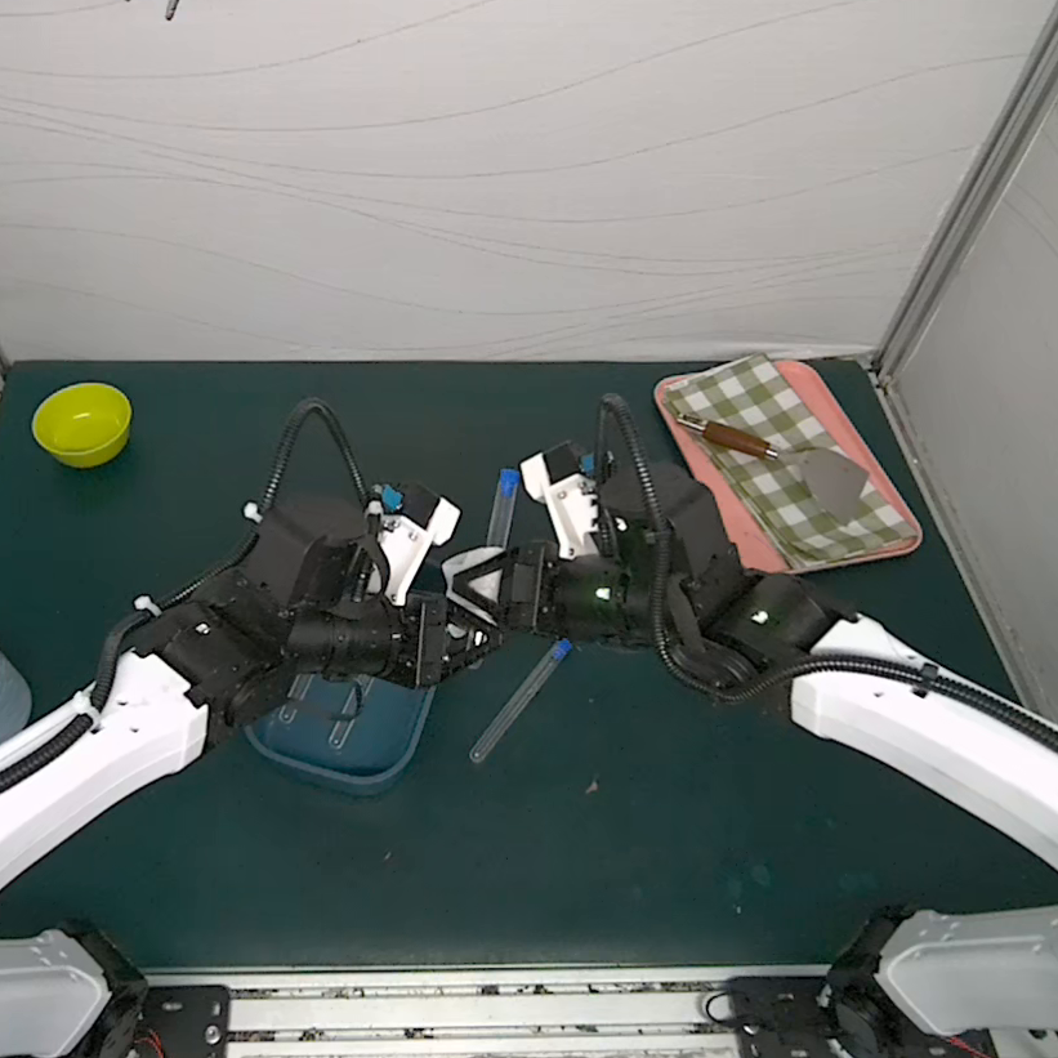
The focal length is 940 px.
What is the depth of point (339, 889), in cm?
82.2
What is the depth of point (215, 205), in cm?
108.5
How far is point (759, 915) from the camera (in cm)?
82.2
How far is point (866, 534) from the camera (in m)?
1.056
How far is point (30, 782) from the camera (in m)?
0.475
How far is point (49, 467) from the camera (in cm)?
112.7
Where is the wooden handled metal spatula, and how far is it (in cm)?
(830, 478), 110.3 cm
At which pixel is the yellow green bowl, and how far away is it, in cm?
(83, 425), 113.9 cm
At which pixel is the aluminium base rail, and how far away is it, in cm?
(530, 1029), 76.7 cm
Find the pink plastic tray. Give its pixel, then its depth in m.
(807, 387), 1.209 m
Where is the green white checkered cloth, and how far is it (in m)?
(751, 396), 1.194 m
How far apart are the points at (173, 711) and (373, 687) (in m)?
0.428
